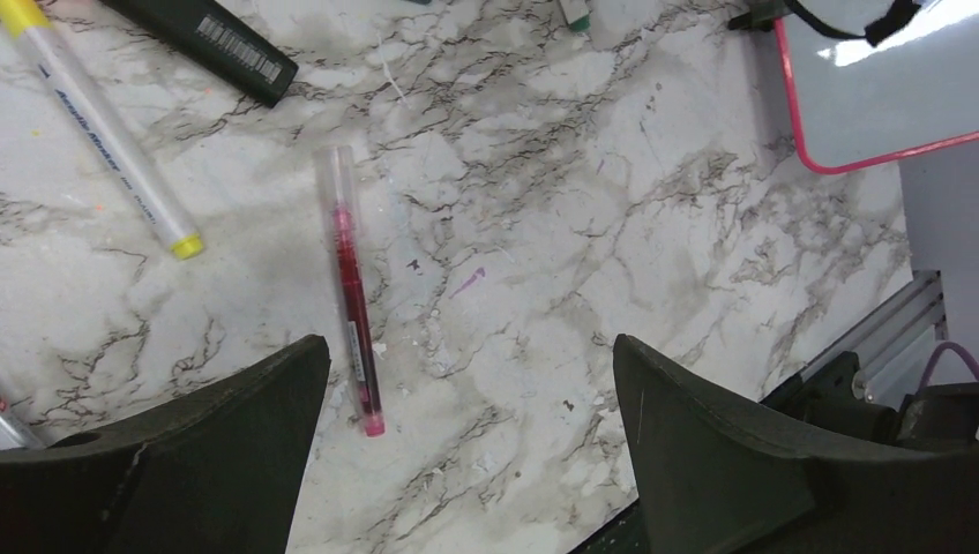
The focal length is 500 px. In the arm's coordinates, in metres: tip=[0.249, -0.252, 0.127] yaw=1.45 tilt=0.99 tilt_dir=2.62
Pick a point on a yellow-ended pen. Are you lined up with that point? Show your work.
Yellow-ended pen: pixel (76, 91)
Where the gripper would land if it went straight down: (361, 323)
Offset right in the image ≈ -0.108 m
Offset up in the image ≈ 0.091 m
Image right, in the arm's axes = (cos(yaw), sin(yaw)) = (cos(1.45), sin(1.45)) = (0.121, 0.993)
Image up, in the arm's axes = (-sin(yaw), cos(yaw)) = (-0.993, 0.121)
Move = offset right · image right + offset up · image up = -0.108 · (0.121, 0.993) + 0.091 · (-0.993, 0.121) = (-0.103, -0.096) m
Goal = tip + move = (0.249, -0.252) + (-0.103, -0.096) = (0.146, -0.348) m
Distance to move = √((-0.103)² + (-0.096)²) = 0.141 m
Lined up (within 0.02 m)? 0.141 ≥ 0.02, so no
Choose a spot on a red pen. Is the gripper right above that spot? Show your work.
Red pen: pixel (335, 156)
Where the gripper would land if it went straight down: (361, 323)
Offset right in the image ≈ -0.013 m
Offset up in the image ≈ 0.080 m
Image right, in the arm's axes = (cos(yaw), sin(yaw)) = (cos(1.45), sin(1.45)) = (0.121, 0.993)
Image up, in the arm's axes = (-sin(yaw), cos(yaw)) = (-0.993, 0.121)
Move = offset right · image right + offset up · image up = -0.013 · (0.121, 0.993) + 0.080 · (-0.993, 0.121) = (-0.081, -0.003) m
Goal = tip + move = (0.249, -0.252) + (-0.081, -0.003) = (0.168, -0.255) m
Distance to move = √((-0.081)² + (-0.003)²) = 0.081 m
Lined up (within 0.02 m)? 0.081 ≥ 0.02, so no
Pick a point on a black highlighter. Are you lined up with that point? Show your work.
Black highlighter: pixel (192, 23)
Where the gripper would land if it went straight down: (361, 323)
Offset right in the image ≈ -0.071 m
Offset up in the image ≈ 0.122 m
Image right, in the arm's axes = (cos(yaw), sin(yaw)) = (cos(1.45), sin(1.45)) = (0.121, 0.993)
Image up, in the arm's axes = (-sin(yaw), cos(yaw)) = (-0.993, 0.121)
Move = offset right · image right + offset up · image up = -0.071 · (0.121, 0.993) + 0.122 · (-0.993, 0.121) = (-0.130, -0.056) m
Goal = tip + move = (0.249, -0.252) + (-0.130, -0.056) = (0.119, -0.308) m
Distance to move = √((-0.130)² + (-0.056)²) = 0.142 m
Lined up (within 0.02 m)? 0.142 ≥ 0.02, so no
